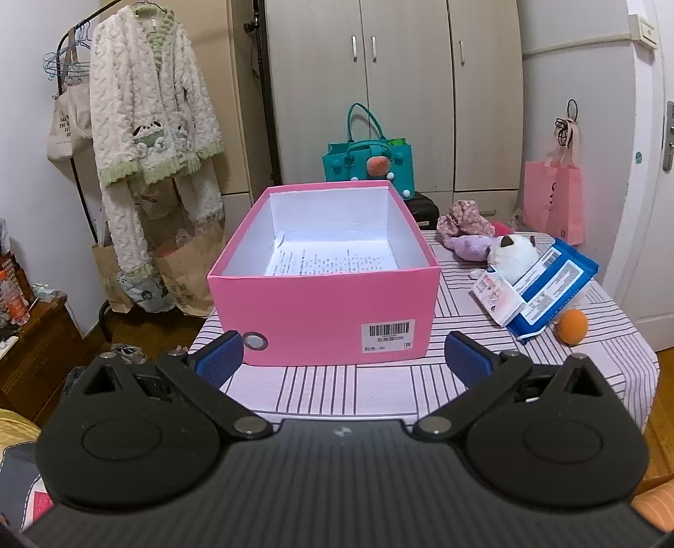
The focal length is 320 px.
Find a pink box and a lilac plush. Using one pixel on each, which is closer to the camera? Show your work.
Pink box: at (363, 297), depth ≈ 25.5 cm
Lilac plush: at (471, 248), depth ≈ 42.3 cm
Compare the depths: 25.5 < 42.3
Answer: pink box
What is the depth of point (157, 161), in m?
0.816
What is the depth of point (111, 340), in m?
1.202
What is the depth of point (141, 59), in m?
0.669
